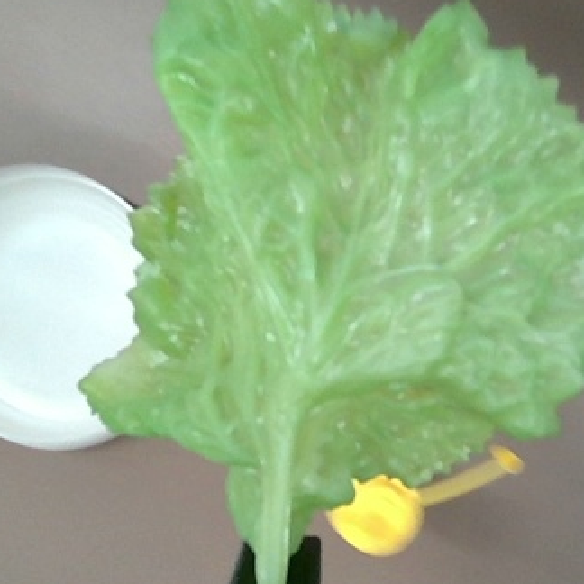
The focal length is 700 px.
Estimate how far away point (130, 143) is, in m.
0.498
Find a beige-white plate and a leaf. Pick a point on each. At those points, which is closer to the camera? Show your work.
Beige-white plate: at (2, 309), depth ≈ 51.3 cm
Leaf: at (363, 278), depth ≈ 13.5 cm
Compare the depths: 13.5 < 51.3
Closer: leaf
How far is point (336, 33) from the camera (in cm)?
13.4
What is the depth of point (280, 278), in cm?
13.3
